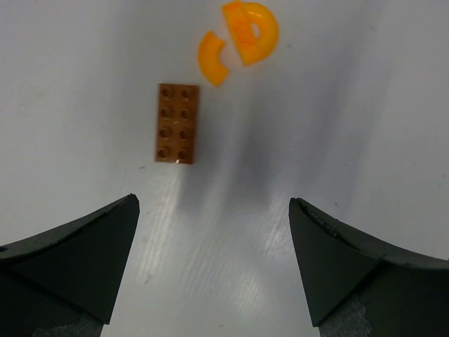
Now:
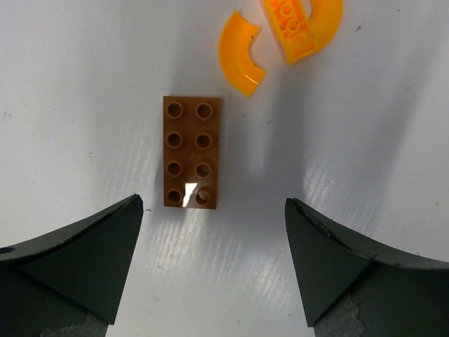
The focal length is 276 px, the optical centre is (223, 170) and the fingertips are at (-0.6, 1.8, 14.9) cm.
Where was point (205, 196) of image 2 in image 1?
[184, 153]
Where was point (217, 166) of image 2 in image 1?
[194, 131]
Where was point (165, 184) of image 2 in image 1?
[157, 144]
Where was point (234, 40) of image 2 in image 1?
[208, 49]
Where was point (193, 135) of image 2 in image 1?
[178, 110]
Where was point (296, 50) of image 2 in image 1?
[249, 57]
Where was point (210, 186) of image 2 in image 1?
[188, 146]
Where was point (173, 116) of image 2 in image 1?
[165, 96]
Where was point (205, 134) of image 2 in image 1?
[186, 109]
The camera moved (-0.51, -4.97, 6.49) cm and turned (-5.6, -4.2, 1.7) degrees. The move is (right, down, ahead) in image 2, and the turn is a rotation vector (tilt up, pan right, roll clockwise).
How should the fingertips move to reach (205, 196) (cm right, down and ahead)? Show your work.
In image 1: (184, 153)
Lens distortion: small
With the camera's turn undone = (184, 153) rotated by (5.6, 4.2, -1.7) degrees = (203, 127)
Shift in y = 127 - 196 = -69 px
Pixels from centre = 127 - 170 = -43 px
Depth = (focal length · move down - pixels from centre · move ahead) / shift = (276 · (-4.97) - (-43) · 6.49) / (-69) = (-1371.72 - (-279.07)) / (-69) = -1092.65 / (-69) = 15.8 cm
Right of the camera = (x - centre x) · depth / focal length = (205 - 223) · 15.8 / 276 = -1.0 cm
Down from the camera = (y - centre y) · depth / focal length = (196 - 170) · 15.8 / 276 = 1.5 cm
Offset = (right, down, depth) - fingertips = (-1.0, 1.5, 15.8) - (-0.6, 1.8, 14.9) = (-0.4, -0.3, 0.9) cm
Would closing now pinch that exact spot? maybe
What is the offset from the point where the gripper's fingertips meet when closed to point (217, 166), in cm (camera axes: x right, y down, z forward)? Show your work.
In image 1: (194, 131)
Lens distortion: small
With the camera's turn undone = (194, 131) rotated by (5.6, 4.2, -1.7) degrees = (212, 104)
Shift in y = 104 - 166 = -62 px
Pixels from centre = 104 - 170 = -66 px
Depth = (focal length · move down - pixels from centre · move ahead) / shift = (276 · (-4.97) - (-66) · 6.49) / (-62) = (-1371.72 - (-428.34)) / (-62) = -943.38 / (-62) = 15.2 cm
Right of the camera = (x - centre x) · depth / focal length = (217 - 223) · 15.2 / 276 = -0.3 cm
Down from the camera = (y - centre y) · depth / focal length = (166 - 170) · 15.2 / 276 = -0.2 cm
Offset = (right, down, depth) - fingertips = (-0.3, -0.2, 15.2) - (-0.6, 1.8, 14.9) = (0.3, -2.0, 0.3) cm
Would closing now pinch that exact spot? no
